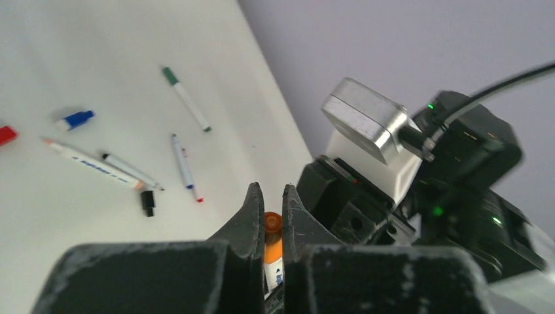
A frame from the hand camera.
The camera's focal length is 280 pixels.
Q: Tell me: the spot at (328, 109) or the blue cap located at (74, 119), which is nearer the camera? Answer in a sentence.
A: It looks like the spot at (328, 109) is nearer.
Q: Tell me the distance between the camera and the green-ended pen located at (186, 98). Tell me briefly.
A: 0.459 metres from the camera.
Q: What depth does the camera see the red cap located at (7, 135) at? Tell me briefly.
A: Approximately 0.276 metres.
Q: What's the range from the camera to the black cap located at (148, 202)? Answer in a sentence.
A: The black cap located at (148, 202) sits about 0.360 metres away.
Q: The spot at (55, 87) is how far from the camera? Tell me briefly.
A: About 0.329 metres from the camera.
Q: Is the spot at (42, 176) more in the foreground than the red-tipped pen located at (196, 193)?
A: Yep
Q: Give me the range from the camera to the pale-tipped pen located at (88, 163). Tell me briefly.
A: About 0.328 metres.
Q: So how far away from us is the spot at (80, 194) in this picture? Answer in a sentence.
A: I'd estimate 0.313 metres.
